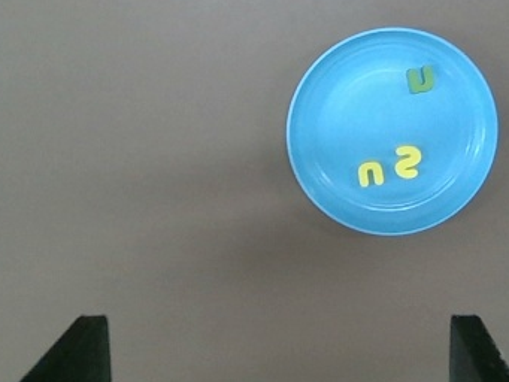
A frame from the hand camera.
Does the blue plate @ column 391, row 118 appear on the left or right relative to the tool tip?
Right.
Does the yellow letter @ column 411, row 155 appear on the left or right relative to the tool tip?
Right.
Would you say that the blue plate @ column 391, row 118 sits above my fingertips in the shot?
Yes.
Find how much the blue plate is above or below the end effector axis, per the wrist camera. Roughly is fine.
Up 2 cm.
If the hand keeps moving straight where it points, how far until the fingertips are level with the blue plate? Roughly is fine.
40 cm.
